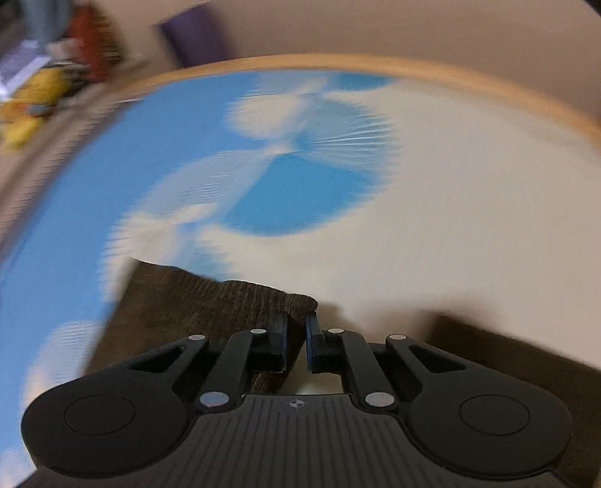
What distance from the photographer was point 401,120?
347 mm

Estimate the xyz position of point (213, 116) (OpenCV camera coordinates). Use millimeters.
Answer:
(-169, -269, 488)

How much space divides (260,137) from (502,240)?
1.155ft

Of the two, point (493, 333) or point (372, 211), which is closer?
point (493, 333)

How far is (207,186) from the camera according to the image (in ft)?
1.201

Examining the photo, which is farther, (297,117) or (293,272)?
(297,117)

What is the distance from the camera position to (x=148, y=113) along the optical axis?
634 mm

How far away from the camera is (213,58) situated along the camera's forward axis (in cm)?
85.0

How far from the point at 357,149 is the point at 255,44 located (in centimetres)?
88.3

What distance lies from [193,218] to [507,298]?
1.175ft

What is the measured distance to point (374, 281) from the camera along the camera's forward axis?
0.237 meters

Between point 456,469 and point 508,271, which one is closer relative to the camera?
point 456,469

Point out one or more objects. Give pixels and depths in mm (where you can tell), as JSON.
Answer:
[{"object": "sheet", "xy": [451, 225], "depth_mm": 245}, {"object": "brown pants", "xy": [210, 300]}]

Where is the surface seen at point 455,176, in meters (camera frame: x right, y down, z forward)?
(0.178, -0.086, 0.275)

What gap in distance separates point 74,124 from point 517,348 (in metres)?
1.350

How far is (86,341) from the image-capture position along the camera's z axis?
0.906ft

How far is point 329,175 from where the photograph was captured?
0.319m

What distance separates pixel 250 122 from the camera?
0.433 metres
